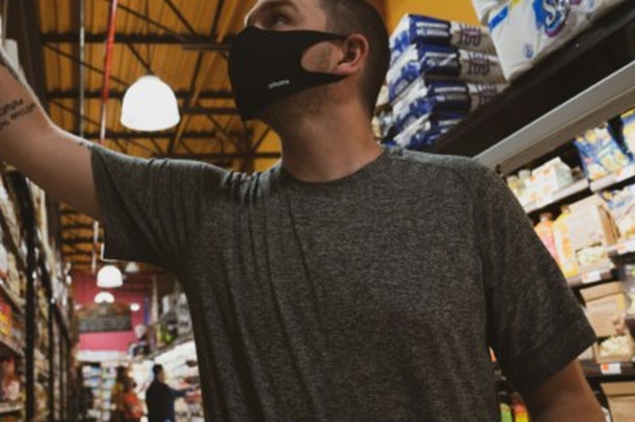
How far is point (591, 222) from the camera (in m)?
3.545
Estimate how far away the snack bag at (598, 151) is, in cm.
348.4
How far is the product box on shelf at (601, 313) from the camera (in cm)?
349.6
